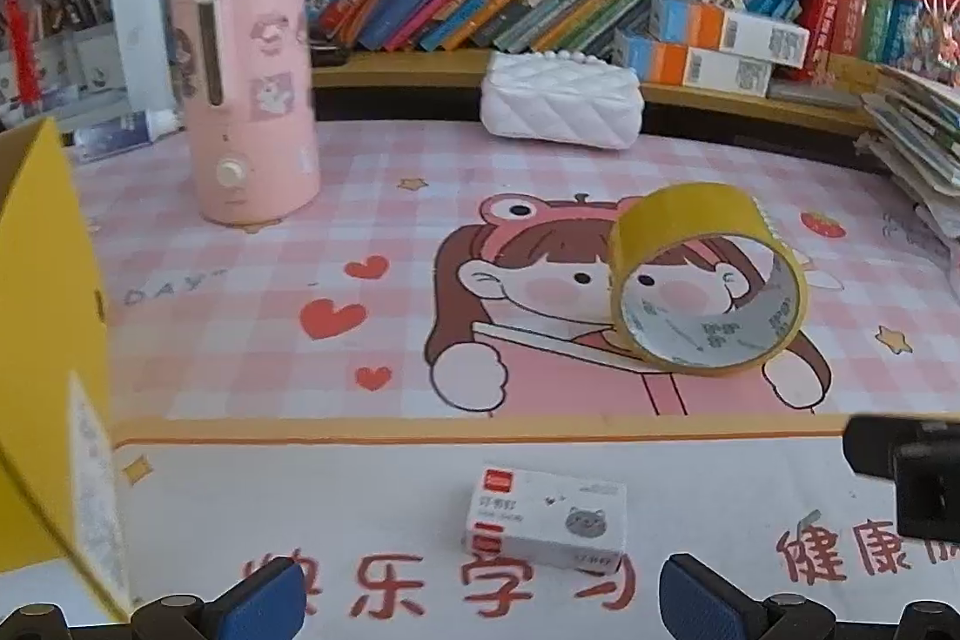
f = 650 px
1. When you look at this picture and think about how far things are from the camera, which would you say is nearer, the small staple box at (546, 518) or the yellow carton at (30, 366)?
The yellow carton, by the look of it.
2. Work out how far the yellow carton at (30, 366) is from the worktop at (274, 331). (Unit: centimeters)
They're about 15.2cm apart.
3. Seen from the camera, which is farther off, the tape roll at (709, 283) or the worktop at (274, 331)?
The tape roll, I'd say.
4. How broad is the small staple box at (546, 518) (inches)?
About 1.3in, judging by the image.
